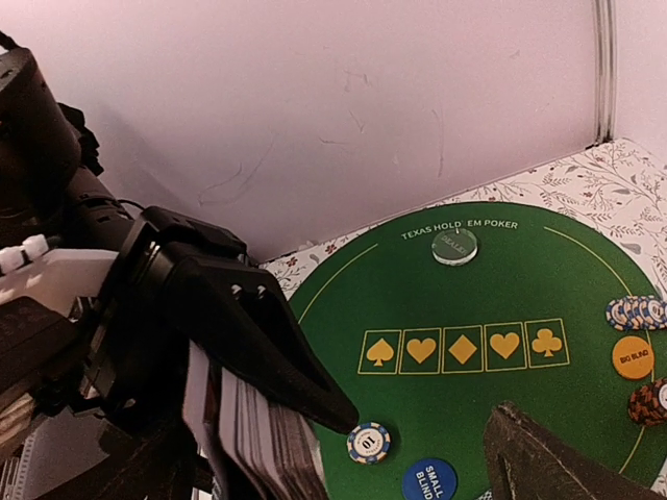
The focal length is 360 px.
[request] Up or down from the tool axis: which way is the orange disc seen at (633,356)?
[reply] down
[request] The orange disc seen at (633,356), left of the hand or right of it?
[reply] right
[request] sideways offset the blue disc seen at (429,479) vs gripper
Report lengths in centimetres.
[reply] right 8.2
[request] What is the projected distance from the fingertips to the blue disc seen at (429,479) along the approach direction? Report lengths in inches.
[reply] 3.3
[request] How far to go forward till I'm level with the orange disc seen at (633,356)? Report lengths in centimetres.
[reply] 12.1
